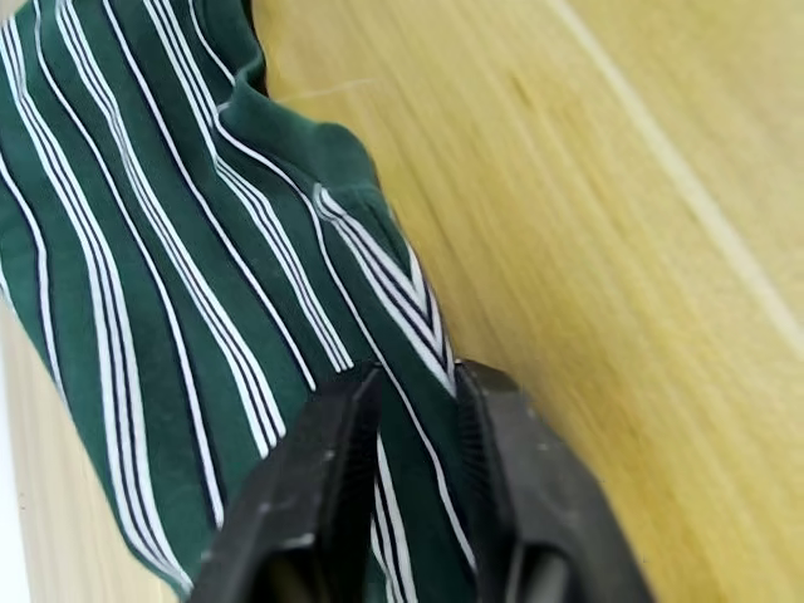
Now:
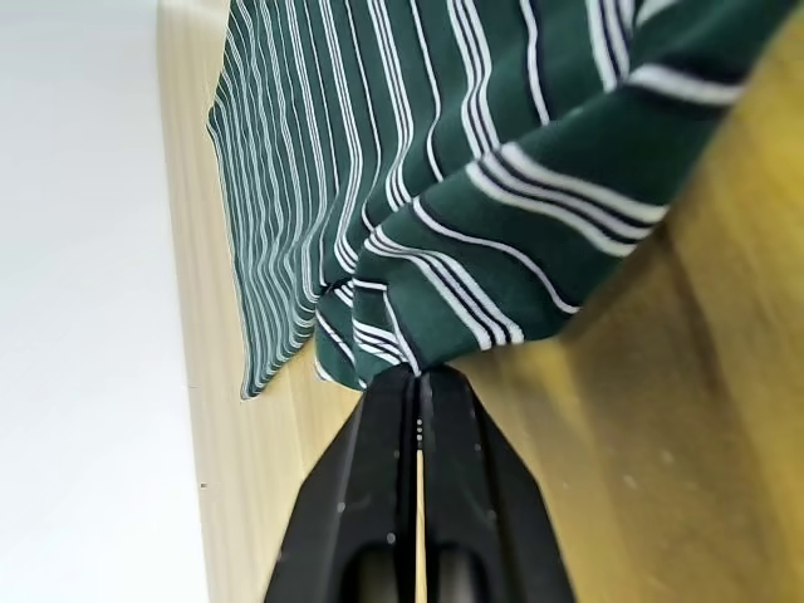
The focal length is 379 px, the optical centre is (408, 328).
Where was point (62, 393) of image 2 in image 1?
out of view
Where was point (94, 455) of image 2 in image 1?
out of view
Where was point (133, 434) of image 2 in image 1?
out of view
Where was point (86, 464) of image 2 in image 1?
out of view
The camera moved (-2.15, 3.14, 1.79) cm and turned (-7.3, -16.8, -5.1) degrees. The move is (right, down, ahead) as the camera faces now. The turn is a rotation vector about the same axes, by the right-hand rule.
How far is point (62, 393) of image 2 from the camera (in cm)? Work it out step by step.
In image 1: out of view, so can't triangulate
Estimated depth ≈ 52.5 cm
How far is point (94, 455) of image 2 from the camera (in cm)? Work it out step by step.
In image 1: out of view, so can't triangulate
Estimated depth ≈ 52.0 cm
